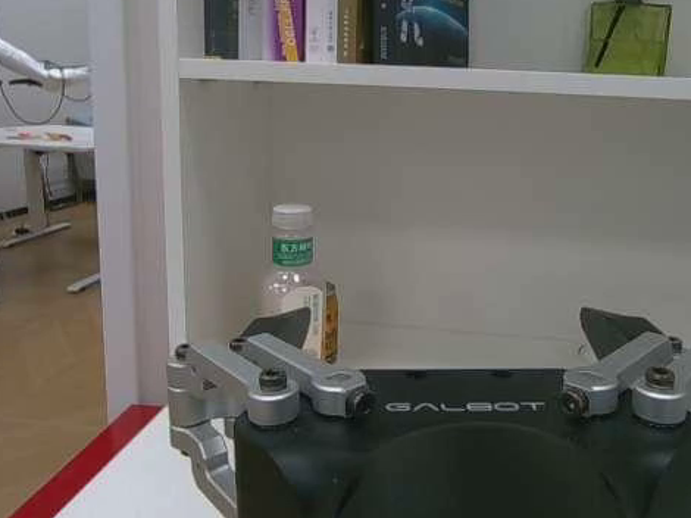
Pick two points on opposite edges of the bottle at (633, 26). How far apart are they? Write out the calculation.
Physical size ~ 9.1 cm
Opposite edges: (589, 23), (670, 30)
Size in pixels = sqrt((670 - 589)**2 + (30 - 23)**2) = 81 px
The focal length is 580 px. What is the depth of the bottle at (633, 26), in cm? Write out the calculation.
Distance = focal length * physical size / size in pixels = 580 * 9.1 / 81 = 65.2 cm
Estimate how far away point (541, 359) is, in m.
0.721
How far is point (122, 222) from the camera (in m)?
0.828
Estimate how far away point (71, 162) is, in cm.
495.0
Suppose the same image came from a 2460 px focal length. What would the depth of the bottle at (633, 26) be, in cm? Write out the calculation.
Distance = focal length * physical size / size in pixels = 2460 * 9.1 / 81 = 276.4 cm
